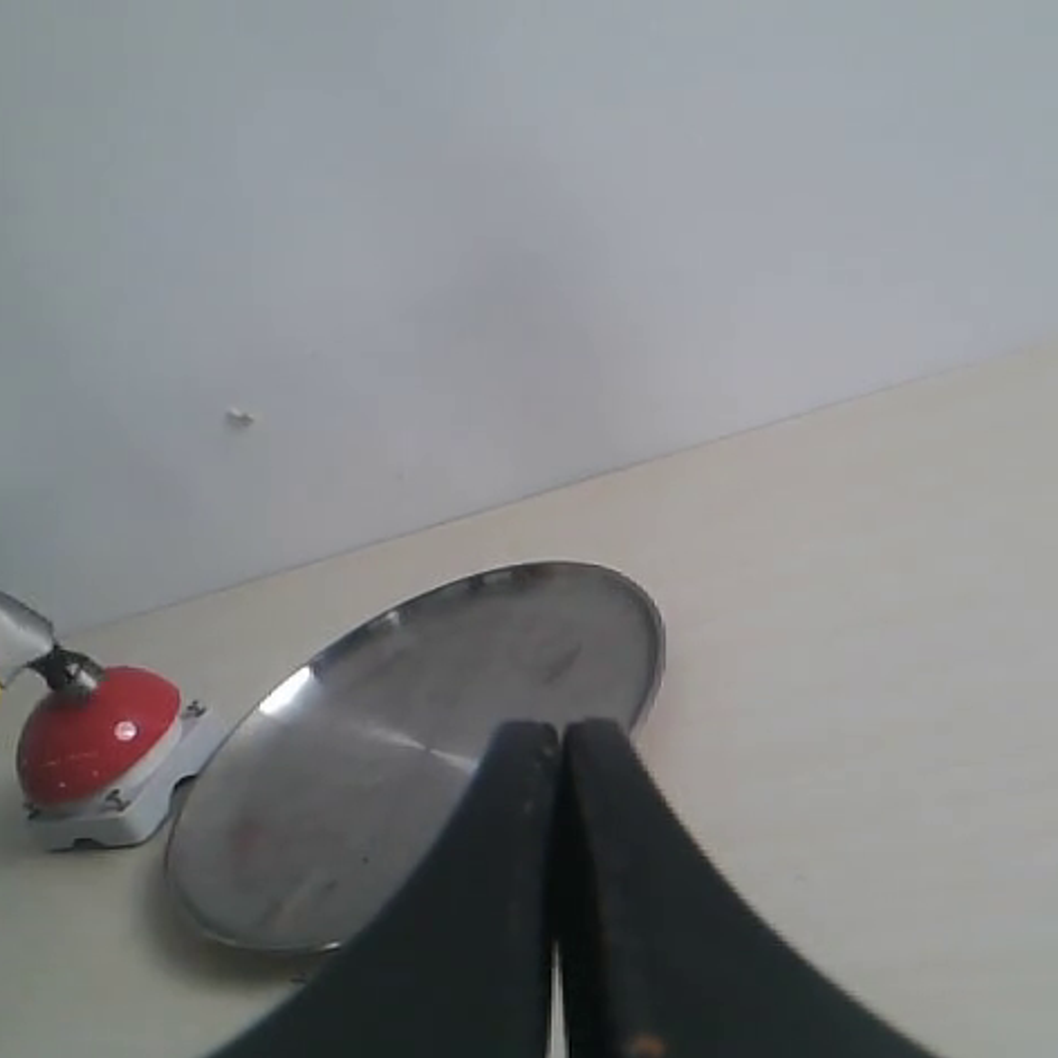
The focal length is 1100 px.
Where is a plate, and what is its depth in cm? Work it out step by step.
Location: (429, 740)
Edges: (185, 906), (625, 578)
Span in the image = √((625 - 185)² + (906 - 578)²) = 549 px
Actual span ≈ 25.4 cm
Distance = focal length · actual span / span in the image = 1100 · 25.4 / 549 = 50.9 cm
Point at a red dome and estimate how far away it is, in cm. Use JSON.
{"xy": [97, 734], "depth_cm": 58.4}
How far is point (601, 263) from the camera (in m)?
0.66
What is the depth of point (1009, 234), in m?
0.61
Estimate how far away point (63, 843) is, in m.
0.60
